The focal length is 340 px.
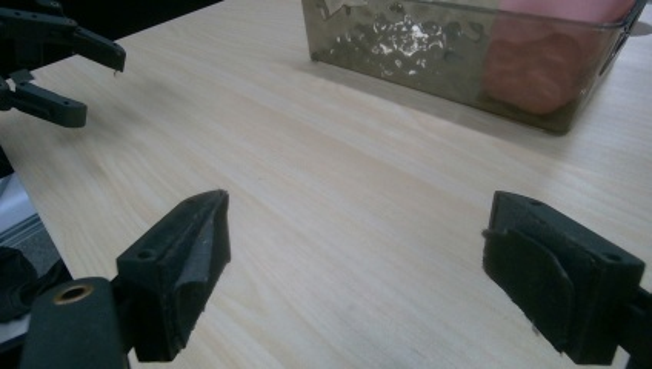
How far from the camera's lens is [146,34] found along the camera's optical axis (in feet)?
1.63

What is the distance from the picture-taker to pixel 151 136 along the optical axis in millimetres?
298

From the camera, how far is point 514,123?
0.840ft

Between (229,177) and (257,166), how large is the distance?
0.071 feet

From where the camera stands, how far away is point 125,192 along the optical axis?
0.813 ft

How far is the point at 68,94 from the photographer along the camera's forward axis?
0.38 meters

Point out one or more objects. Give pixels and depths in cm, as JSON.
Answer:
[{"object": "tray", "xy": [431, 53], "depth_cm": 26.6}]

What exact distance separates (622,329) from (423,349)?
0.10 m

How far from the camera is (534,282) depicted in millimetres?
77

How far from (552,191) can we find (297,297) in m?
0.17

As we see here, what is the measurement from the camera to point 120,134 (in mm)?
305

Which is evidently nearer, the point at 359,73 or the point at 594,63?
the point at 594,63

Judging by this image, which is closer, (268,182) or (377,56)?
(268,182)

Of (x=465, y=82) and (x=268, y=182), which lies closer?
(x=268, y=182)

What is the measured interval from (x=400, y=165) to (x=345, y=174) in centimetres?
4.0

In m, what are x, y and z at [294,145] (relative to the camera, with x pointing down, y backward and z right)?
(-0.031, -0.266, -0.025)

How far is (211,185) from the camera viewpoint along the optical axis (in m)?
0.24

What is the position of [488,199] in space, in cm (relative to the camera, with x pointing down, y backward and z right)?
(0.9, -20.7, 10.1)
